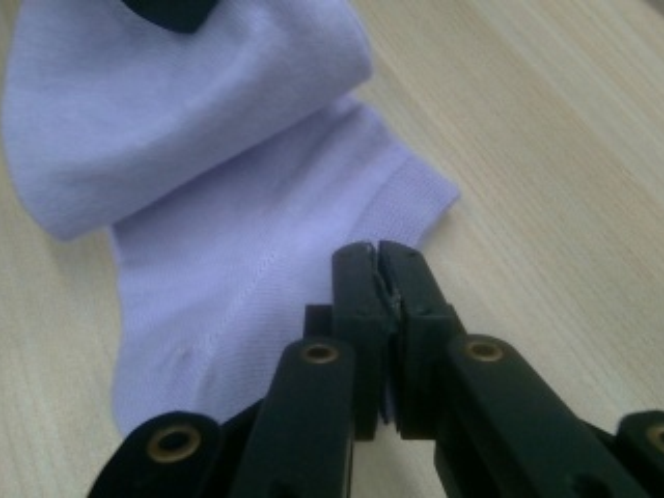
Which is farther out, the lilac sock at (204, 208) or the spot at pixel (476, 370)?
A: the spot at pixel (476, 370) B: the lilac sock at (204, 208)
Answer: B
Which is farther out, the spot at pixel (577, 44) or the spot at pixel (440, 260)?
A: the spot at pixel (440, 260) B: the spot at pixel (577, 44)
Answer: B
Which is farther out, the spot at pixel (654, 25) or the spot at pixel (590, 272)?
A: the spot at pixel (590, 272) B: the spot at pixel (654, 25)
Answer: B
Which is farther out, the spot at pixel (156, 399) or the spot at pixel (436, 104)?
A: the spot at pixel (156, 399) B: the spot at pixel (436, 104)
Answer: B
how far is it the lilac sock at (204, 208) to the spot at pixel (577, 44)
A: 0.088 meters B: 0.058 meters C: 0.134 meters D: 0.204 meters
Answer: C
